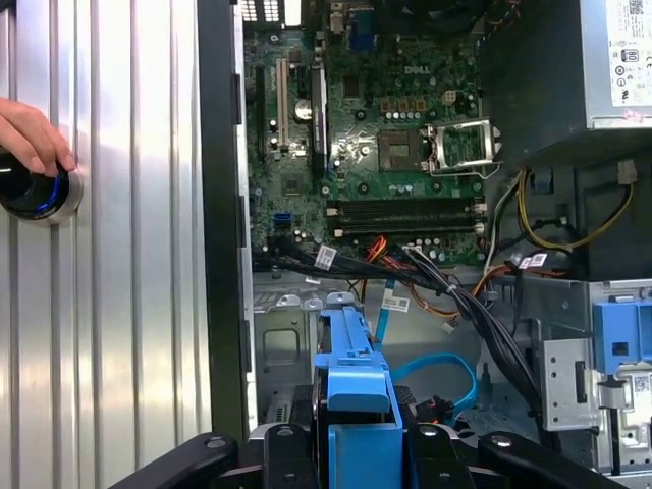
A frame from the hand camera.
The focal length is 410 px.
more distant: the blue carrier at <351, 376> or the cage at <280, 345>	The cage
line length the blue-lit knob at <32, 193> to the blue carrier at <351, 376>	37.3 centimeters
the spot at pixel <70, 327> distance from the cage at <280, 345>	21.3 centimeters
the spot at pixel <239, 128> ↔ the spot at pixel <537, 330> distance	28.1 centimeters
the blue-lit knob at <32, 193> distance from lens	36.1 centimeters
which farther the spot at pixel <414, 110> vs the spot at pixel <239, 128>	The spot at pixel <414, 110>
